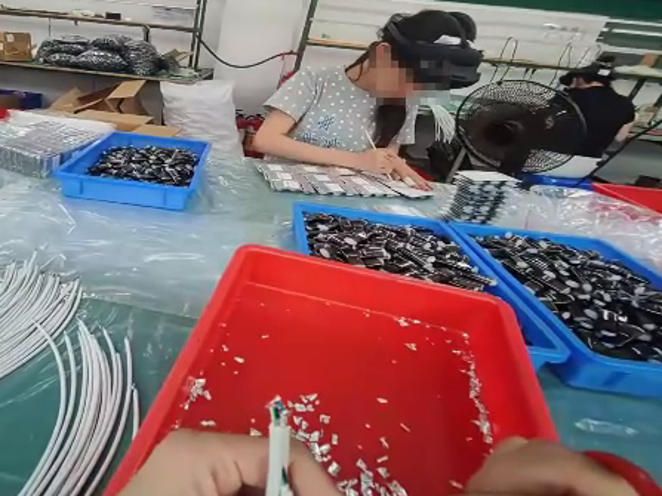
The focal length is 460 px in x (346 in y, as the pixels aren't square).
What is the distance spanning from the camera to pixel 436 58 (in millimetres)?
947

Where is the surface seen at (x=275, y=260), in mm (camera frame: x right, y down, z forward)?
(-59, 16, 480)

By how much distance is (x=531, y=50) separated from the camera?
299.3 cm

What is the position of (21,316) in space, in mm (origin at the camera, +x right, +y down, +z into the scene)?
(-312, 97, 422)

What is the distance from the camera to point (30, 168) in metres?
0.735

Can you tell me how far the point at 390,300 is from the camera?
0.509 m

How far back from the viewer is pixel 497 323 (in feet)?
1.546

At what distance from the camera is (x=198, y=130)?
2262 millimetres

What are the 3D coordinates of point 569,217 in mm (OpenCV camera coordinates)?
(387, -81, 941)

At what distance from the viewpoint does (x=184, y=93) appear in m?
2.296

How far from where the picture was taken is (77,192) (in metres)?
0.704

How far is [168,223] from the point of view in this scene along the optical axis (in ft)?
2.305
